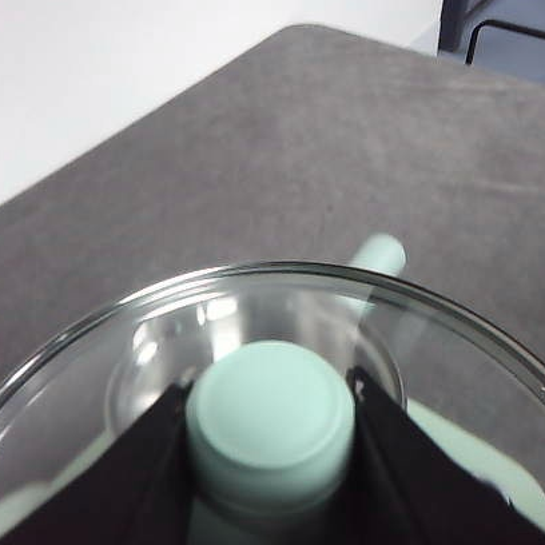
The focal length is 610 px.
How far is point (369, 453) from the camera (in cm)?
8.9
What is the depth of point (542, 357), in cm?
49.3
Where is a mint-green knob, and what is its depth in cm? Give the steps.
Pixel: (270, 412)
Endpoints: (270, 341), (270, 517)
Apparent size = 517 - 341 = 176 px
Actual size ≈ 3.0 cm
Depth = focal length · actual size / apparent size = 610 · 3.0 / 176 = 10.4 cm
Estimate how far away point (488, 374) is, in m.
0.166
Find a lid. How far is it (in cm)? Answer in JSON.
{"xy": [481, 396], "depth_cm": 16.6}
